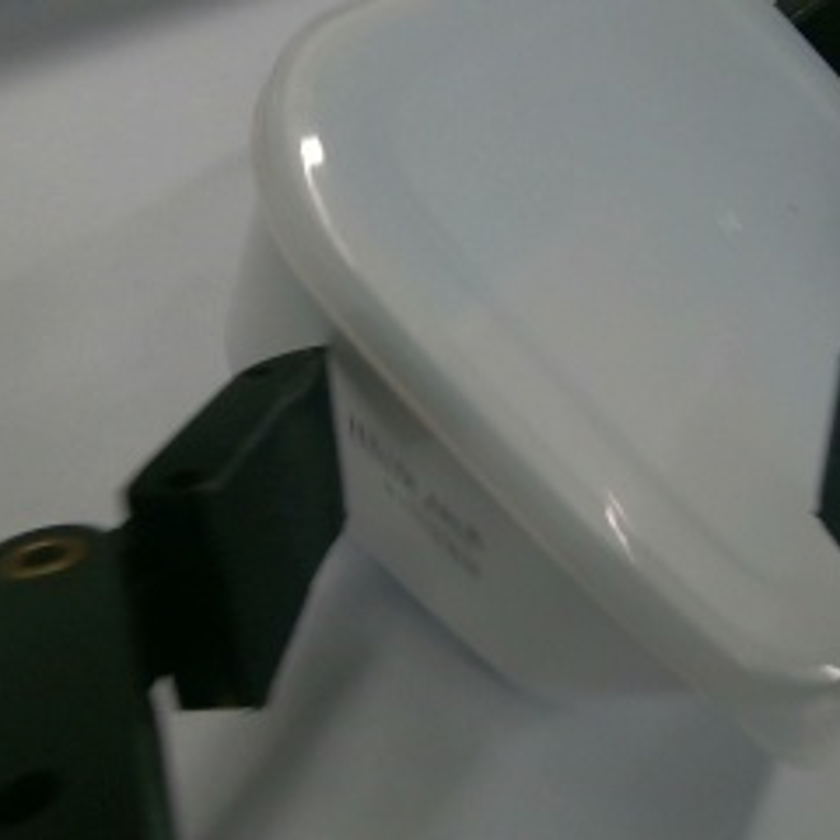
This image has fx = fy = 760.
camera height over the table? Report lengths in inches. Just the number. 5.5
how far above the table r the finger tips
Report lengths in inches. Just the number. 2.2
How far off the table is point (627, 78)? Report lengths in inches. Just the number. 2.3
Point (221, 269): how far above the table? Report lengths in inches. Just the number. 0.0
